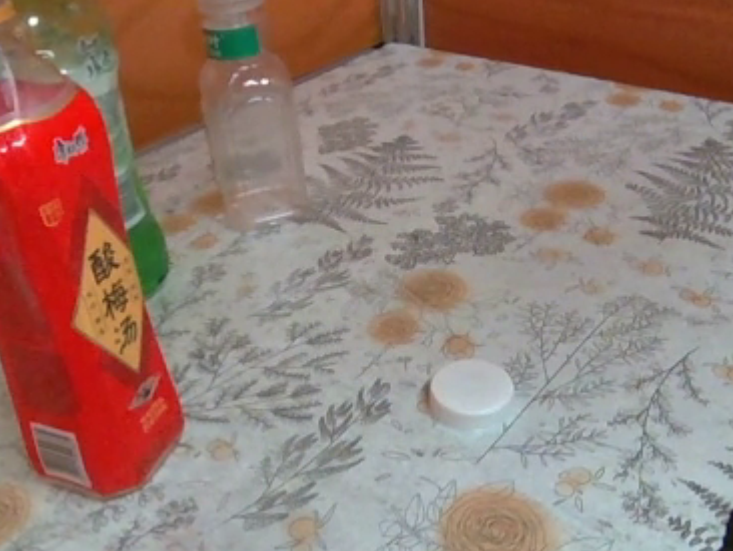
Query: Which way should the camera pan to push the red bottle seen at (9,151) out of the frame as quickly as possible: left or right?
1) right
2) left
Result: 1
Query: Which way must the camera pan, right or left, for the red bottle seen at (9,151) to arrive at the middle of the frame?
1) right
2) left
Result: 2
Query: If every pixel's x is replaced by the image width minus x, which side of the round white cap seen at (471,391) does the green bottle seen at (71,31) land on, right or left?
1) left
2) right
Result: 2
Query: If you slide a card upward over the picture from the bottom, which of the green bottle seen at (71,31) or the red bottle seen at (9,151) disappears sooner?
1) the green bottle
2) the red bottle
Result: 2
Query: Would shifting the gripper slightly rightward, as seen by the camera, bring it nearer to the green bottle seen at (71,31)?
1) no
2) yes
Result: 1
